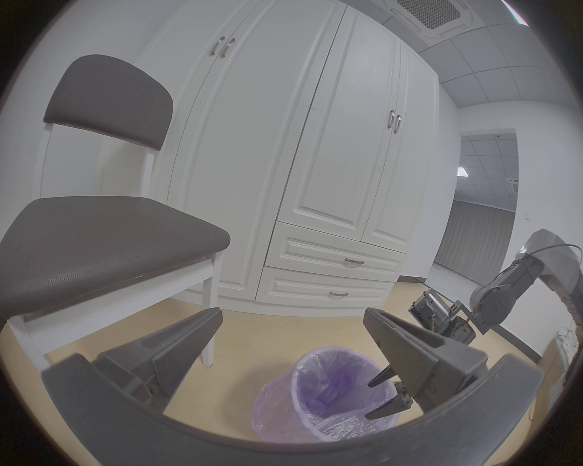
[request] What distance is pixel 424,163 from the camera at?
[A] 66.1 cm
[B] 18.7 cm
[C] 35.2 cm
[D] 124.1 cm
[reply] [A] 66.1 cm
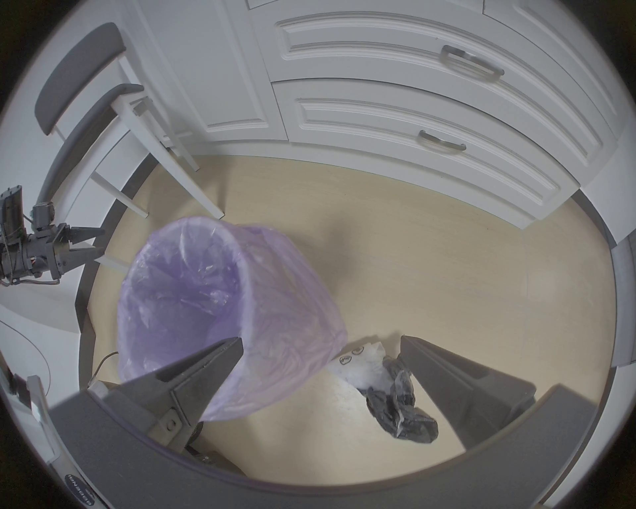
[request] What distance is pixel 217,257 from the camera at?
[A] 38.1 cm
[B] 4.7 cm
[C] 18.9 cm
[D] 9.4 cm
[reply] [C] 18.9 cm
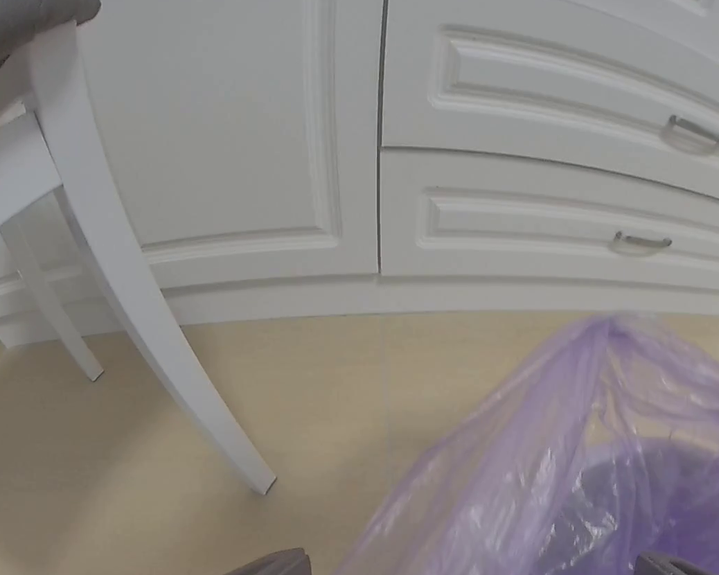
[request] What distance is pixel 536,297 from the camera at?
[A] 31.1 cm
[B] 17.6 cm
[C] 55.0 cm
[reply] [C] 55.0 cm
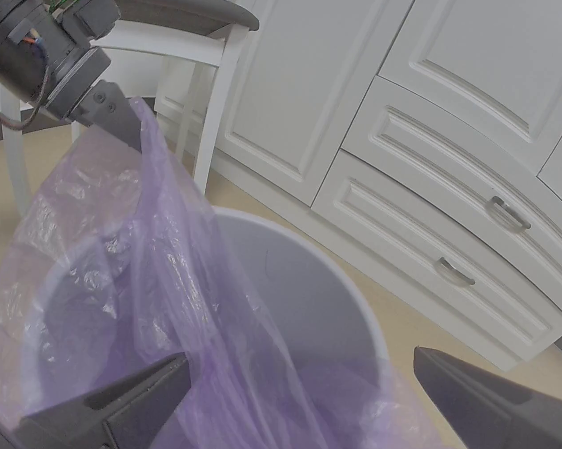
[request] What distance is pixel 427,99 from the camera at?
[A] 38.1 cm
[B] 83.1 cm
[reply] [A] 38.1 cm
